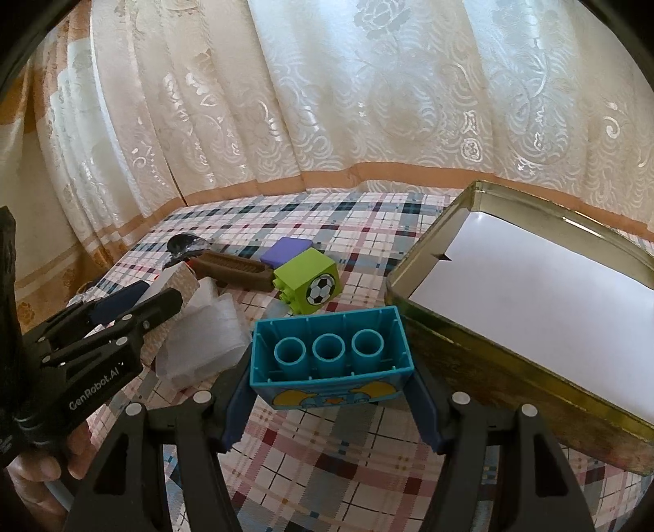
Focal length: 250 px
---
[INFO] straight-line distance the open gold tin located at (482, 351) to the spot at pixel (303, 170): 0.348 m
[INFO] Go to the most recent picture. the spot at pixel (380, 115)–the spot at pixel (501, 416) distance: 0.345 m
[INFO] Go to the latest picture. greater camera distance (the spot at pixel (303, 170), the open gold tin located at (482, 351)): The spot at pixel (303, 170)
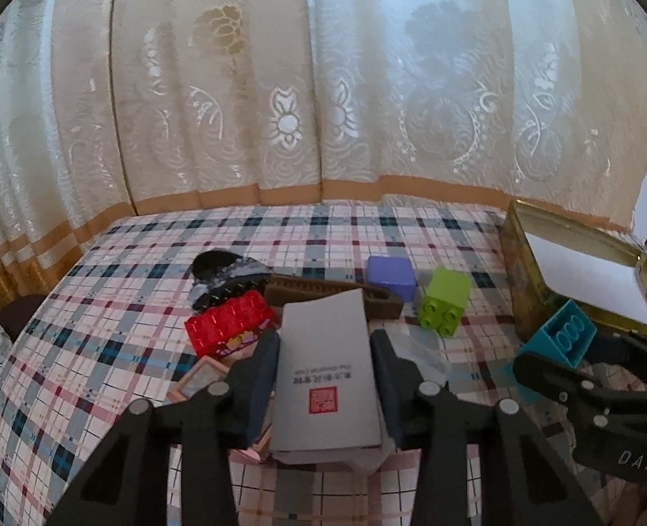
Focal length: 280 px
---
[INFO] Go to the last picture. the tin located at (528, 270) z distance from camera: 0.184 m
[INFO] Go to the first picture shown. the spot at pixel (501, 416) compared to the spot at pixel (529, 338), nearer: The spot at pixel (501, 416)
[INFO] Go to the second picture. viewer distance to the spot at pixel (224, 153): 0.339 m
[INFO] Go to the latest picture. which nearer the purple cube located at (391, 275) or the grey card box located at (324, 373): The grey card box
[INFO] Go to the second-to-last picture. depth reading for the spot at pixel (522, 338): 0.130 m
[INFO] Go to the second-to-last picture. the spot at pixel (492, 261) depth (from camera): 0.186 m
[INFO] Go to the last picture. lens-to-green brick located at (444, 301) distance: 0.176 m
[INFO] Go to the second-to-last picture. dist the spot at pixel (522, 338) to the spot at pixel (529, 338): 0.006 m
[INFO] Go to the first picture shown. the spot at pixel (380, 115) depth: 0.278 m
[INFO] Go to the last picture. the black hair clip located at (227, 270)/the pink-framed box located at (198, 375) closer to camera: The pink-framed box
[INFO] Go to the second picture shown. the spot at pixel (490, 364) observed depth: 0.162 m
